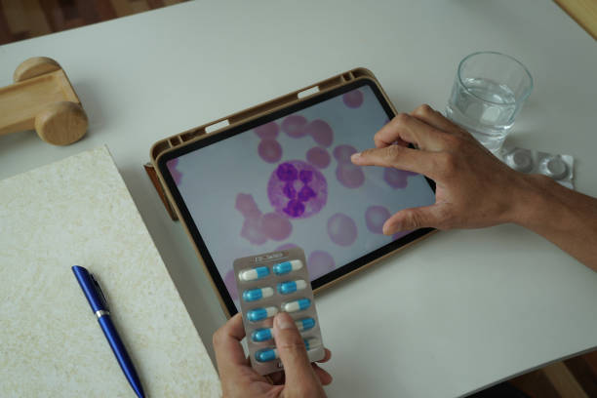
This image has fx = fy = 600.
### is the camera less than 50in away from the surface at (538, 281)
yes

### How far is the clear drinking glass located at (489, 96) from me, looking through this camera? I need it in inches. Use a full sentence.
The clear drinking glass located at (489, 96) is at a depth of 25.9in.

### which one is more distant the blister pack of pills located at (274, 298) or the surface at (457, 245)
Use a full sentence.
Looking at the blister pack of pills located at (274, 298) and the surface at (457, 245), the one further back is the surface at (457, 245).

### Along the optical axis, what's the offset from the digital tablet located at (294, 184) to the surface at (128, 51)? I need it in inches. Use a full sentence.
With the digital tablet located at (294, 184) set to zero depth, the surface at (128, 51) sits at 3.9in.

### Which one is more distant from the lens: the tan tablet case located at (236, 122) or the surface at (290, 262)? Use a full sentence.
As for the tan tablet case located at (236, 122) and the surface at (290, 262), the farther away is the tan tablet case located at (236, 122).

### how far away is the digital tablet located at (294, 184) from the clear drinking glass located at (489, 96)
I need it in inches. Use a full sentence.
The clear drinking glass located at (489, 96) and the digital tablet located at (294, 184) are 9.5in apart.

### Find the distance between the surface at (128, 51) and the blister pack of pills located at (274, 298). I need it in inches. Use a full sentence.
Measured in 3D, the distance from the surface at (128, 51) to the blister pack of pills located at (274, 298) is 14.2in.

